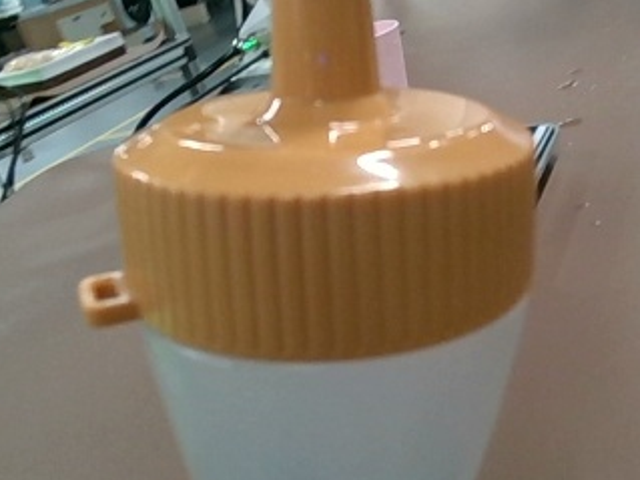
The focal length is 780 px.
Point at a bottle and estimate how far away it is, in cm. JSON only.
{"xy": [326, 227], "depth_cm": 7.2}
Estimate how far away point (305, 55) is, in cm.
8.0
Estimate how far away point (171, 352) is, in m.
0.08
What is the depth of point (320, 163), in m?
0.07
